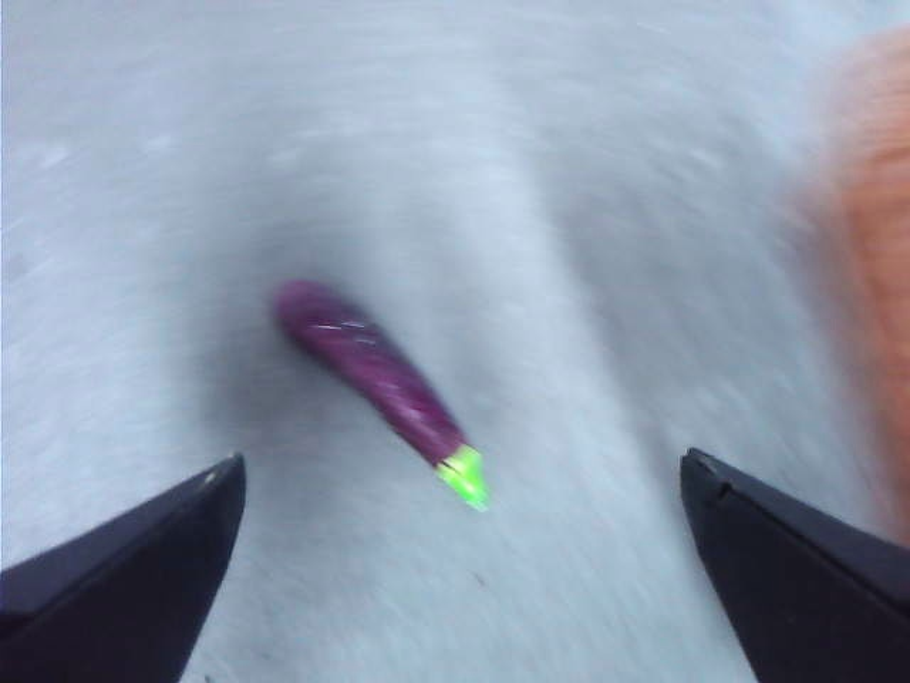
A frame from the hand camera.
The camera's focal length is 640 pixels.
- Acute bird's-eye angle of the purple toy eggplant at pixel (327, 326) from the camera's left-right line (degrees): 40°
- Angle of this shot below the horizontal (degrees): 64°
